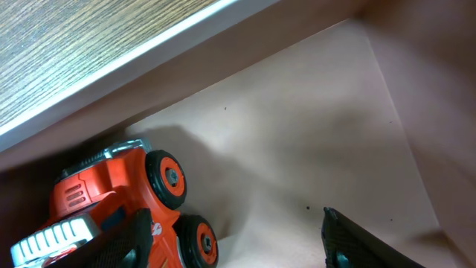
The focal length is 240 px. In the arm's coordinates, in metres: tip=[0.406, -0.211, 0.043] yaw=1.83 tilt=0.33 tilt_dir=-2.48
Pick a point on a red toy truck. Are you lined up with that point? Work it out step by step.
Red toy truck: pixel (128, 181)
Spot straight below the gripper: (248, 179)
Error right in the picture ≈ -0.053 m
Error up in the picture ≈ 0.009 m
Picture right, in the arm's axes = (cos(yaw), sin(yaw)) = (cos(1.83), sin(1.83)) = (-0.256, 0.967)
Picture up, in the arm's axes = (-sin(yaw), cos(yaw)) = (-0.967, -0.256)
Move = error right * picture right + error up * picture up = -0.053 * (-0.256, 0.967) + 0.009 * (-0.967, -0.256) = (0.005, -0.054) m
Target = tip + move = (0.406, -0.211) + (0.005, -0.054) = (0.411, -0.265) m
Length of the move = sqrt(0.005^2 + (-0.054)^2) = 0.054 m
Lined up (within 0.02 m)? 0.054 >= 0.02, so no
